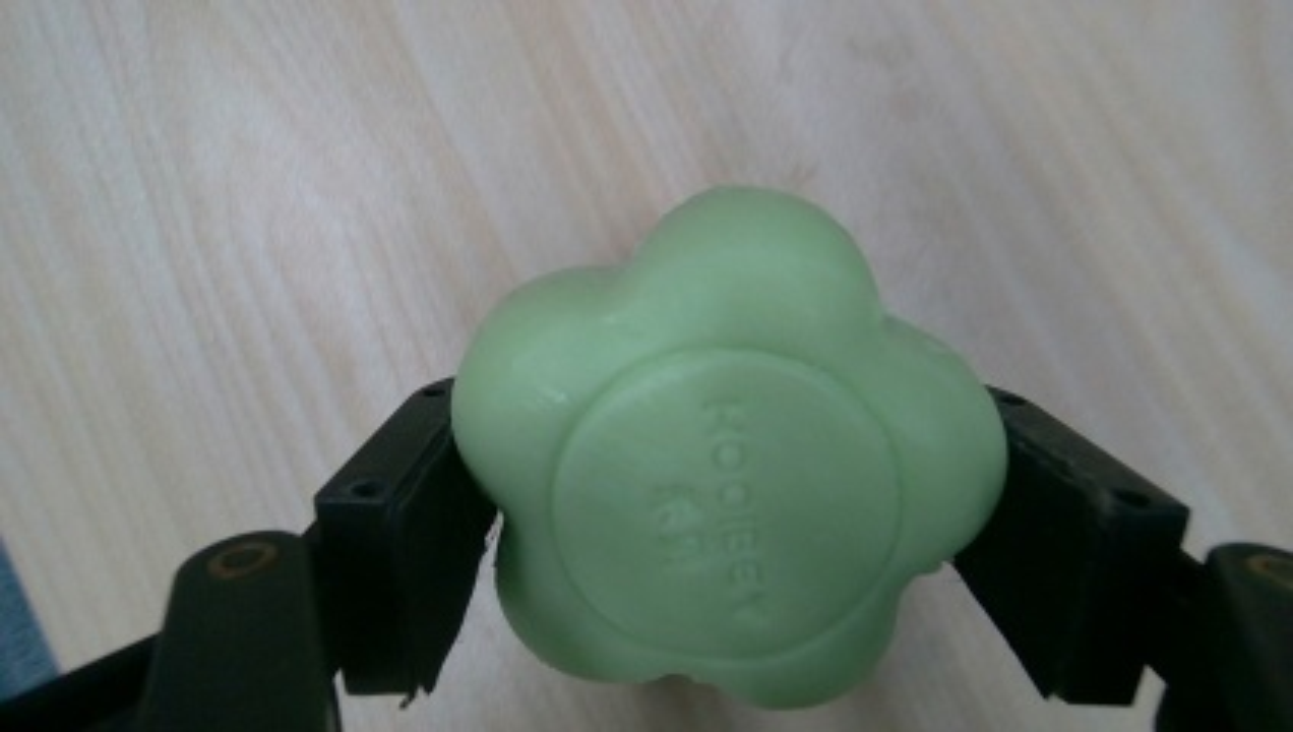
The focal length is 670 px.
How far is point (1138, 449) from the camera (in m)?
0.12
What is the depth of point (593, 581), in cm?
7.3
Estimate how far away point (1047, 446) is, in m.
0.07
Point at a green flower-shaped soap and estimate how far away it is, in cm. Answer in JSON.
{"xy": [733, 443], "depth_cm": 6.8}
